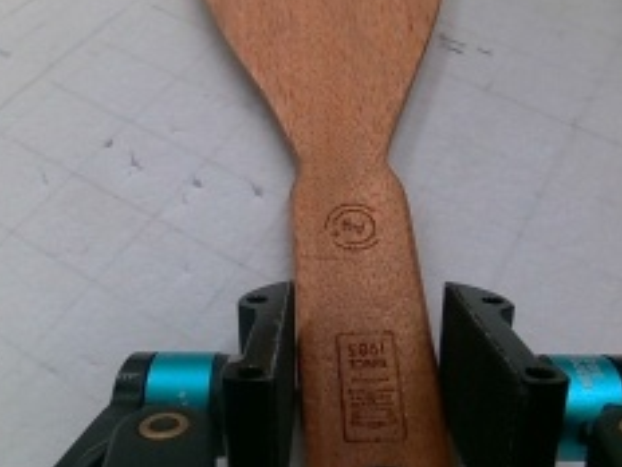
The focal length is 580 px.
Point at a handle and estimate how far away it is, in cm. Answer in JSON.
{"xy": [371, 393], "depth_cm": 9.0}
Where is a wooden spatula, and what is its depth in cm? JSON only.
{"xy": [328, 41], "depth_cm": 14.3}
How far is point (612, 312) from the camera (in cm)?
12.0
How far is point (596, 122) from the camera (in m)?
0.147
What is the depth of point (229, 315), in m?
0.117
